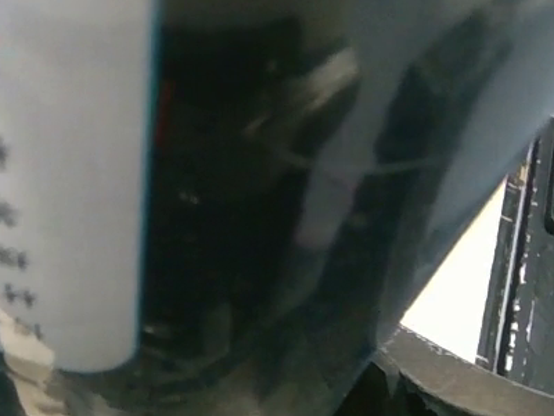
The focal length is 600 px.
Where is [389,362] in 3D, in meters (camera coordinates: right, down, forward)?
(0.017, 0.023, 0.095)

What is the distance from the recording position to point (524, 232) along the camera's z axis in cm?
44.1

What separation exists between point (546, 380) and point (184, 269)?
0.366 meters

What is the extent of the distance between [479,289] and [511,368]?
5.3 cm

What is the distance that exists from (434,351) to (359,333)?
0.116ft

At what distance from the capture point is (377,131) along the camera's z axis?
0.048 metres

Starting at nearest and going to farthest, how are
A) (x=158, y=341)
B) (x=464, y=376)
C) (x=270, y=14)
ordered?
(x=270, y=14), (x=158, y=341), (x=464, y=376)

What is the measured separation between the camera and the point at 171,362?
64mm

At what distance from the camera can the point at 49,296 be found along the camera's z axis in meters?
0.055

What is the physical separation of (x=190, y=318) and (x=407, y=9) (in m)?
0.035

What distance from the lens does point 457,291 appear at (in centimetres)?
39.9

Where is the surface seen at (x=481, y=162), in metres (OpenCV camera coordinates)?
(0.018, -0.004, 0.056)

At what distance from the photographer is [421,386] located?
0.085m

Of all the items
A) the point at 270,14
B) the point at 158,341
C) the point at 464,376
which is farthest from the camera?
the point at 464,376

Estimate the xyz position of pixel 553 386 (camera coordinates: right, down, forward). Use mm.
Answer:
(155, 101, 368)

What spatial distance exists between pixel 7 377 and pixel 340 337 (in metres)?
0.038

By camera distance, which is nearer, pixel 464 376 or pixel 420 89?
pixel 420 89

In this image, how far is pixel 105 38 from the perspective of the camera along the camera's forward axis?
1.50 inches

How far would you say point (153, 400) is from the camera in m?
0.069

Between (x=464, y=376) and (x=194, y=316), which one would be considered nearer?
(x=194, y=316)

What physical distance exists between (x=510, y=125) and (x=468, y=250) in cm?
38.5

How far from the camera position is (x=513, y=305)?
1.308 ft
